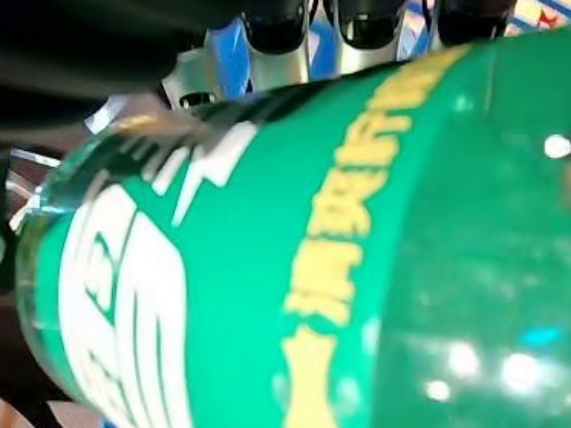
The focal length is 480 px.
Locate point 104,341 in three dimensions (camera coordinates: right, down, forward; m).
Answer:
(-0.028, 0.020, 0.074)

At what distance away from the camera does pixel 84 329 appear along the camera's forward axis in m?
0.076

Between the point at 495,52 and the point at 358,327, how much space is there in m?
0.035

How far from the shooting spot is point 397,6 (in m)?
0.107

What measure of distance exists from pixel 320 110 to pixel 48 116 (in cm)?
3.5

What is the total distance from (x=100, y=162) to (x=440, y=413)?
64 millimetres

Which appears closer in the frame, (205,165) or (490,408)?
(490,408)

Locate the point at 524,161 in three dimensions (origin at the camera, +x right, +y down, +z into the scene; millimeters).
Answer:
(24, -5, 49)

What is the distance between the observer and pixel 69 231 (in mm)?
79

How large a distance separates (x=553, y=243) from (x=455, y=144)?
0.014 metres

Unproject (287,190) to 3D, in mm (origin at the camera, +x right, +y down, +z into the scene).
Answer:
(0, -3, 59)

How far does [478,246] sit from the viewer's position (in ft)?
0.154

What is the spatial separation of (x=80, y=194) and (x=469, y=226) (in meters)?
0.061

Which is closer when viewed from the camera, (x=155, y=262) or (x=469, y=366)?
(x=469, y=366)

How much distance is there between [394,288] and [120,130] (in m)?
0.058

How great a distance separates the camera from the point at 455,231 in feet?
0.158

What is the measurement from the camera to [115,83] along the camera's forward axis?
0.063m

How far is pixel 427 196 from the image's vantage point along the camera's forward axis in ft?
0.165

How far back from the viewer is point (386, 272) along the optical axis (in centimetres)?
4.9

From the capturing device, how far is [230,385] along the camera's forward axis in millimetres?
59

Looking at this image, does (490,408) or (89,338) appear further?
(89,338)
